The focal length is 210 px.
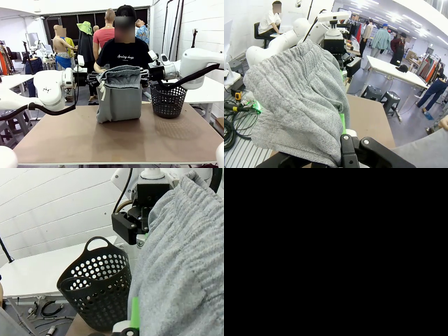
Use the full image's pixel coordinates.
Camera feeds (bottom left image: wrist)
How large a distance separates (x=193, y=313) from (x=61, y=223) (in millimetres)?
1891

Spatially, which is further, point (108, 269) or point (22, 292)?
point (22, 292)

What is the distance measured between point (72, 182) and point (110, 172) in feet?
1.105

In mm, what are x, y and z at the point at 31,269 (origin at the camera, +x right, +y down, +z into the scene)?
(-577, 128, 1412)

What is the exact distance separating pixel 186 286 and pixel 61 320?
7.232 ft

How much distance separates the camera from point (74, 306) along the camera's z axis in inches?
23.56

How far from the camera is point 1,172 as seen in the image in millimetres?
1718

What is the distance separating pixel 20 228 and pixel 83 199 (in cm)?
80.8

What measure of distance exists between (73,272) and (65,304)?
172.5 centimetres

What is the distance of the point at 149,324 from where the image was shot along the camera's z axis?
3.65 inches

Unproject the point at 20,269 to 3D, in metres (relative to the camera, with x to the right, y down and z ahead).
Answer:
(-0.699, 0.137, 1.485)

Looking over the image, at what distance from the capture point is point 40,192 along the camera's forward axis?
1.759 metres

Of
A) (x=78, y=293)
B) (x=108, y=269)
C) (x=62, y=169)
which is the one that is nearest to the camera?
(x=78, y=293)

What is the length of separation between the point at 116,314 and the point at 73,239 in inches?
55.76

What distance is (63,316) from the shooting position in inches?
83.90

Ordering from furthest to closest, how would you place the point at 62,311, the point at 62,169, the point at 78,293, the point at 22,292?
1. the point at 62,311
2. the point at 62,169
3. the point at 22,292
4. the point at 78,293

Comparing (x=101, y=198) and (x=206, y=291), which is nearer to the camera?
(x=206, y=291)

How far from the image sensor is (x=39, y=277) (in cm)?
125.1

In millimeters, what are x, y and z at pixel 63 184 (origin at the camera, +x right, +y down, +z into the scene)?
(-413, -578, 1674)

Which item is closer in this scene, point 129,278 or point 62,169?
point 129,278

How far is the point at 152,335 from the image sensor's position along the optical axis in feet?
0.278

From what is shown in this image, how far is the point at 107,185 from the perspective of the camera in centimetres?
161.1

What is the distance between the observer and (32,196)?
1798 millimetres
